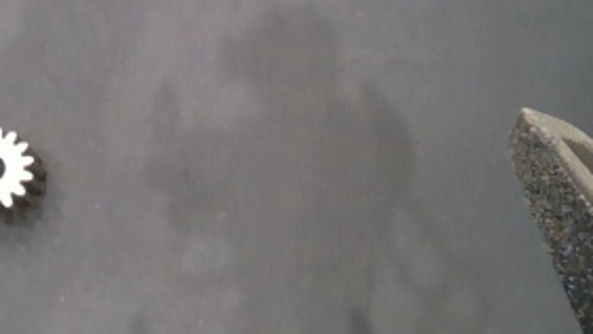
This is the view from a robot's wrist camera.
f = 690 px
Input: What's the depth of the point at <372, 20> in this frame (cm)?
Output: roughly 37.8 centimeters
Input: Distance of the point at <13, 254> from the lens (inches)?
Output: roughly 12.9 inches
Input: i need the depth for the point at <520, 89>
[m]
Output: roughly 0.374 meters
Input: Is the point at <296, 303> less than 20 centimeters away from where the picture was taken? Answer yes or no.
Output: no
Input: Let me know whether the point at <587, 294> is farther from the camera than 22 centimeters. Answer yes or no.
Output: no
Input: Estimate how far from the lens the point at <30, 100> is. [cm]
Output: roughly 34.9 centimeters
